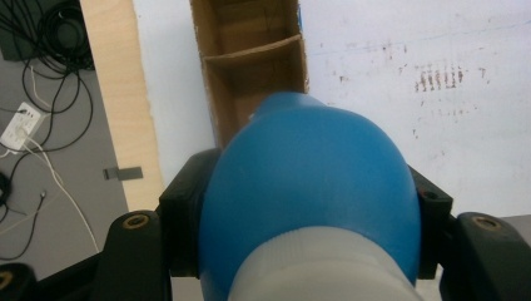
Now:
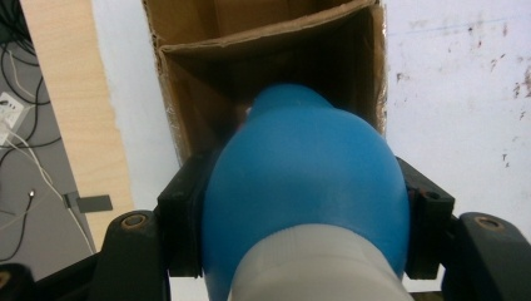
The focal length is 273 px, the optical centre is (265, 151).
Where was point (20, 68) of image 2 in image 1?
[39, 81]
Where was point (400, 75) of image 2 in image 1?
[342, 78]
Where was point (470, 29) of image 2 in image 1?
[384, 48]
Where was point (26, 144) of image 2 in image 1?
[41, 149]
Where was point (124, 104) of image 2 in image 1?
[157, 99]
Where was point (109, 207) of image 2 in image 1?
[140, 176]
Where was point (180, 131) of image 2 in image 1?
[211, 98]
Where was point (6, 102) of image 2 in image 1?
[25, 111]
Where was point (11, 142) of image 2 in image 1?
[27, 147]
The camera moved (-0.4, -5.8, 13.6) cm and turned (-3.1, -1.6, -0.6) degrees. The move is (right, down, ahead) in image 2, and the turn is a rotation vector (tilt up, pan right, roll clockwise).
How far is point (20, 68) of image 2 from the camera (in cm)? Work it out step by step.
In image 1: (39, 81)
Lens distortion: small
Corrected for the turn = (39, 81) rotated by (3.1, 1.6, 0.6) degrees = (49, 64)
Parallax in x = 49 - 20 = 29 px
Pixels from centre = 49 - 265 = -216 px
Depth = (focal length × move right - pixels from centre × move ahead) / parallax = (273 × (-0.4) - (-216) × 13.6) / 29 = (-109.2 - (-2937.6)) / 29 = 2828.4 / 29 = 97.5 cm
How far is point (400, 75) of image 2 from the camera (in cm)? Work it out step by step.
In image 1: (342, 78)
Lens distortion: small
Corrected for the turn = (342, 78) rotated by (3.1, 1.6, 0.6) degrees = (352, 62)
Parallax in x = 352 - 400 = -48 px
Pixels from centre = 352 - 265 = 87 px
Depth = (focal length × move right - pixels from centre × move ahead) / parallax = (273 × (-0.4) - 87 × 13.6) / (-48) = (-109.2 - 1183.2) / (-48) = -1292.4 / (-48) = 26.9 cm
